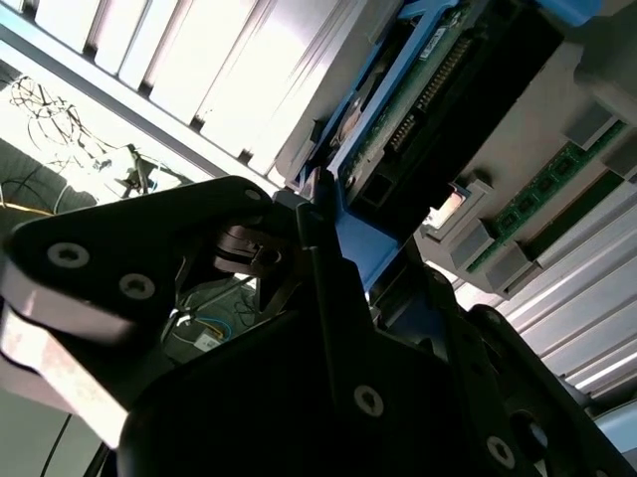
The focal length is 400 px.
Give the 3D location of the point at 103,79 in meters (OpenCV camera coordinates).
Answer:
(-0.144, -0.106, 0.262)

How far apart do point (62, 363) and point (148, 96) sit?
0.245m

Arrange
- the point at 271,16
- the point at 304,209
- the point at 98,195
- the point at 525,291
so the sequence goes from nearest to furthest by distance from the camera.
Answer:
the point at 304,209, the point at 271,16, the point at 525,291, the point at 98,195

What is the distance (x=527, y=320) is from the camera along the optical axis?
0.343 meters

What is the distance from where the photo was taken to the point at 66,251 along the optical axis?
0.069m

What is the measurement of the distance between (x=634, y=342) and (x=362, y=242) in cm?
35.8

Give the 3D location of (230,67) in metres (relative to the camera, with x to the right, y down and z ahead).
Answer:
(-0.056, -0.110, 0.253)

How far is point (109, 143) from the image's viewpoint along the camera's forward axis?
46.60 inches

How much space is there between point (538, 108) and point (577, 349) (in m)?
0.238

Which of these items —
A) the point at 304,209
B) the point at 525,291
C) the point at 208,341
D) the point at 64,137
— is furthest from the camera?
the point at 208,341

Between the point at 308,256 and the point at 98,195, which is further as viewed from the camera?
the point at 98,195

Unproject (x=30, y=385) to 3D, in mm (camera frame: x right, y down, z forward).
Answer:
(-55, 29, 75)

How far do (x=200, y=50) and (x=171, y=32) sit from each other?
20mm

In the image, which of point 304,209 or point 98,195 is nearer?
point 304,209

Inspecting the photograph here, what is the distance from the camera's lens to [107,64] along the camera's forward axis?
0.845 feet

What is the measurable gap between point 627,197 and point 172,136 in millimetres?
327

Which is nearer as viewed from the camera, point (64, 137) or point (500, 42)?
point (500, 42)

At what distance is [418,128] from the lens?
11.5cm

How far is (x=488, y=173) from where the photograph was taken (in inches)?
10.49

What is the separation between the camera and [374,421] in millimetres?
63

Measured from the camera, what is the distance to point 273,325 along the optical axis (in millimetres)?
80

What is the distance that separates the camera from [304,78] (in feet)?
0.830
